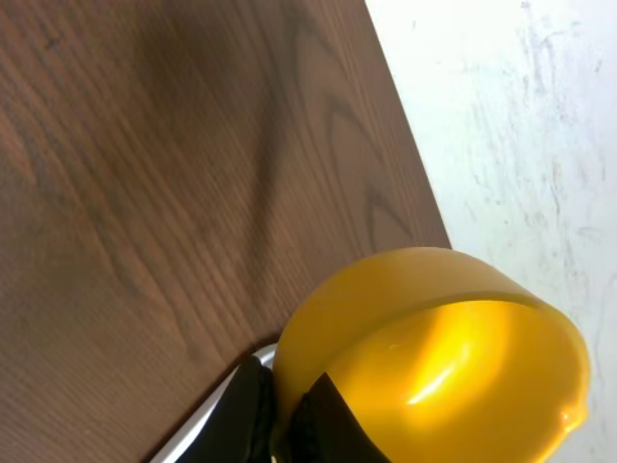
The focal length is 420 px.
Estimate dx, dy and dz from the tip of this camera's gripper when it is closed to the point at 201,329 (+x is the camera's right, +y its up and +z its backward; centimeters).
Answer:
(-7.8, -4.5, -23.3)

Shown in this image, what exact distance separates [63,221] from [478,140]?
15.75 inches

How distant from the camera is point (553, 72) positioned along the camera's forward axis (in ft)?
1.209

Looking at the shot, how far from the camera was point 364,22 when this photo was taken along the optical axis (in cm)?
42.2

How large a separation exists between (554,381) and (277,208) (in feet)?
0.912

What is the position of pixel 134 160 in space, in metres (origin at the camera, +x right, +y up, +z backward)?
(-0.119, 0.049, -0.278)

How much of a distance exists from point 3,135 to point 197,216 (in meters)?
0.134

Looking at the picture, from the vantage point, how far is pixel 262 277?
366 millimetres

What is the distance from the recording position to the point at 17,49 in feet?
0.737

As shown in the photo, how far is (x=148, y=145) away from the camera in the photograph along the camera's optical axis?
0.284 meters

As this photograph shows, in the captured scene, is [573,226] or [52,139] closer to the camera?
[52,139]

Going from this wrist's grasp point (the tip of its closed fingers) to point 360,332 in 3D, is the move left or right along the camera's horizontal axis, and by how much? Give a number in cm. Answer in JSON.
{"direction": "right", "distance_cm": 1.7}

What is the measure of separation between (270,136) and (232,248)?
0.332 feet

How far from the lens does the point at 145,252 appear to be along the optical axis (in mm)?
290

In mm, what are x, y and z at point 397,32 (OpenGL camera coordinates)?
(89, 199, -423)

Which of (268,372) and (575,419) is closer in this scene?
(268,372)

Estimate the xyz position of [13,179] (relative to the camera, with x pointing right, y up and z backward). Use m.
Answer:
(-0.171, 0.030, -0.230)

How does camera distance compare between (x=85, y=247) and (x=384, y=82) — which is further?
(x=384, y=82)

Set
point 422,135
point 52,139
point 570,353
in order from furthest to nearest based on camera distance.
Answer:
1. point 422,135
2. point 52,139
3. point 570,353

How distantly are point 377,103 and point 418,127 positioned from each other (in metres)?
0.068

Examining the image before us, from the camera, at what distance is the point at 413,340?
120mm

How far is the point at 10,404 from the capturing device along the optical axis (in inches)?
9.43

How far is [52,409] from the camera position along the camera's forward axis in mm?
256

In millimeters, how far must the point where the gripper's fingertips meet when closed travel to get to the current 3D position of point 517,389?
71

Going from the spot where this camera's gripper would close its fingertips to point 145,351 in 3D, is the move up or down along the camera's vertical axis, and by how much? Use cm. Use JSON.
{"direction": "down", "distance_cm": 5.4}

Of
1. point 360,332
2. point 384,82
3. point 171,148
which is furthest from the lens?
point 384,82

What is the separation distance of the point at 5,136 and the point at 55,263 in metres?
0.079
